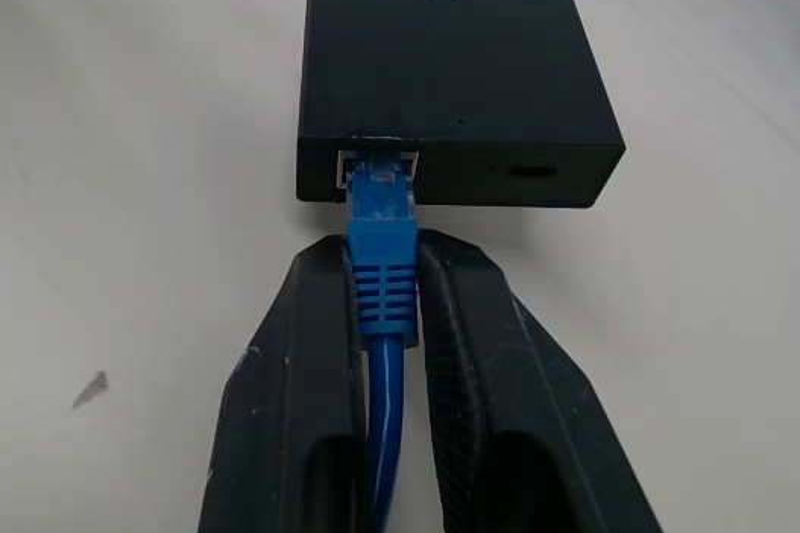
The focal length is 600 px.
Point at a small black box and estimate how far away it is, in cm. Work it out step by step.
Pixel: (456, 87)
Opposite edges: (301, 91), (608, 98)
Size in pixels = sqrt((608 - 301)^2 + (98 - 91)^2) = 307 px
Actual size: about 5.6 cm
Depth = focal length * actual size / size in pixels = 600 * 5.6 / 307 = 10.9 cm
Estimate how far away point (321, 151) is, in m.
0.103
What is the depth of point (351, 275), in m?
0.081
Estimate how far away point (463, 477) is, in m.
0.064
